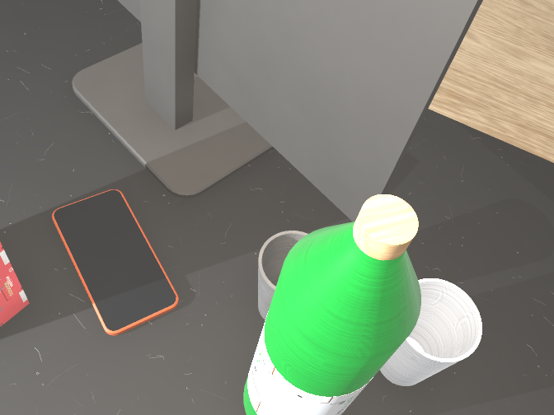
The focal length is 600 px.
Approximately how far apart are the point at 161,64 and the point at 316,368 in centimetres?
39.2

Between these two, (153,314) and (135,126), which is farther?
(135,126)

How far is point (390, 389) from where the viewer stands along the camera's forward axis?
572 millimetres

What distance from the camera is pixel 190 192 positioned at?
2.137ft

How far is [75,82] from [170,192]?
18.4 cm

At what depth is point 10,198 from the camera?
62.9 centimetres

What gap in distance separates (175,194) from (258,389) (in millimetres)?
258

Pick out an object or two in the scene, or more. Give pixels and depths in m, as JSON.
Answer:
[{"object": "monitor", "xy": [281, 81], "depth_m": 0.536}, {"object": "phone", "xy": [115, 261], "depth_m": 0.597}, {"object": "cup", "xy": [436, 334], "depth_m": 0.570}, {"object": "bottle", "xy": [336, 313], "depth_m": 0.327}]

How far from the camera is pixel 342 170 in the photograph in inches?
21.18

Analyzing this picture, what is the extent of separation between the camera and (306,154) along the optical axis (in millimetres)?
568

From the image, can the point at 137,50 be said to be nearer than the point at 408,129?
No

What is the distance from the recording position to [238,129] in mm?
709

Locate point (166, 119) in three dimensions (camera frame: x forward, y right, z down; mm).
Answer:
(696, -125, -100)

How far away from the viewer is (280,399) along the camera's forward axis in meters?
0.438

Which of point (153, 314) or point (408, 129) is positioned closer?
point (408, 129)

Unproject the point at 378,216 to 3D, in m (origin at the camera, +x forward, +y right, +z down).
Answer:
(0.298, 0.051, 0.004)

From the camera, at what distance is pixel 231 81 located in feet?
1.966

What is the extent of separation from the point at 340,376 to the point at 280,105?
276 millimetres
